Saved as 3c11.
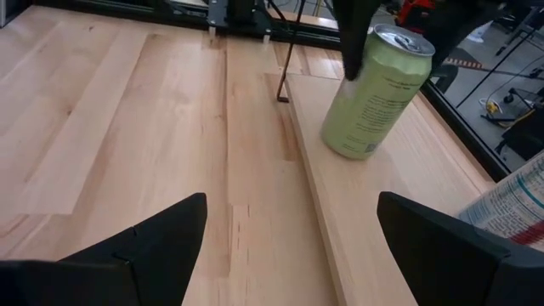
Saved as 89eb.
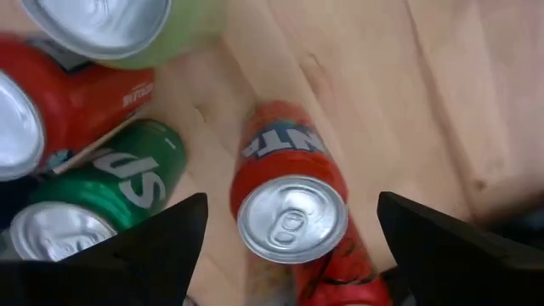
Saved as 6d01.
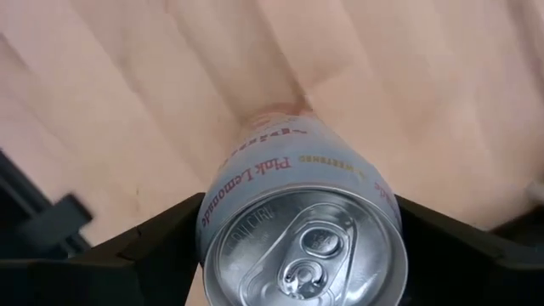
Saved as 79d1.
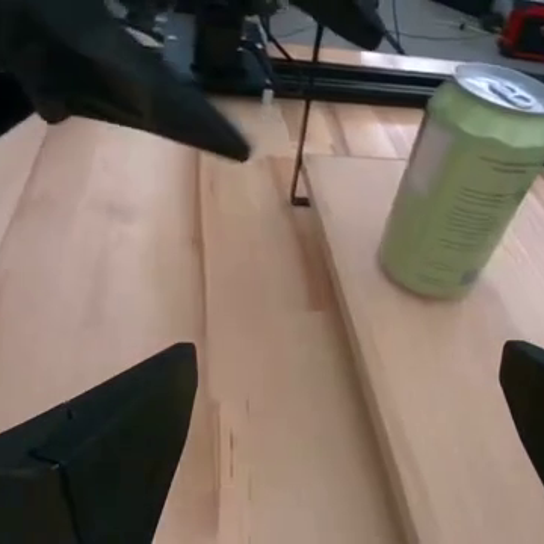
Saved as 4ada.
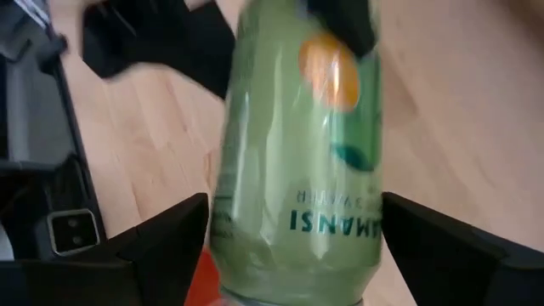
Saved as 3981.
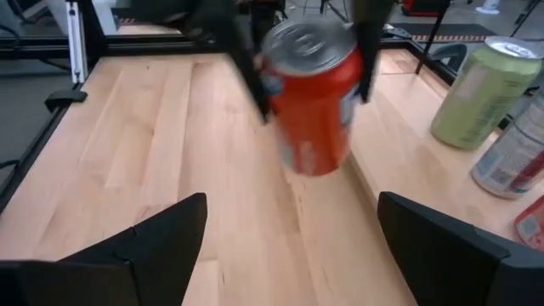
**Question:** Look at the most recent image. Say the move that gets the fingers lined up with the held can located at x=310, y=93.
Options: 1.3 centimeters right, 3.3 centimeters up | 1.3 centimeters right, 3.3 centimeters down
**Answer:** 1.3 centimeters right, 3.3 centimeters up

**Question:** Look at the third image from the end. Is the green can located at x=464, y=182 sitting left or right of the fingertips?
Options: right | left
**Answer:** right

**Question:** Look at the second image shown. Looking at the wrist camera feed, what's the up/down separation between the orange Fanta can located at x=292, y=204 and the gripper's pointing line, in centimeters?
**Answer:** 0.8 centimeters down

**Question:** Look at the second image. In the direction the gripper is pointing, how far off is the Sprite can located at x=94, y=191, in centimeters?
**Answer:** 2.3 centimeters

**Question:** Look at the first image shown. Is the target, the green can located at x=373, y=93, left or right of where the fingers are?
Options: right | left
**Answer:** right

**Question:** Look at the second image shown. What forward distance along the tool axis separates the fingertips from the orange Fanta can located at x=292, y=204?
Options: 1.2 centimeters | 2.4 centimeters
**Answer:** 1.2 centimeters

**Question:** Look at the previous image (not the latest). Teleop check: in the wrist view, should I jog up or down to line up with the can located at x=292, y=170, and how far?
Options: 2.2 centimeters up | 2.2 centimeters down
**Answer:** 2.2 centimeters up

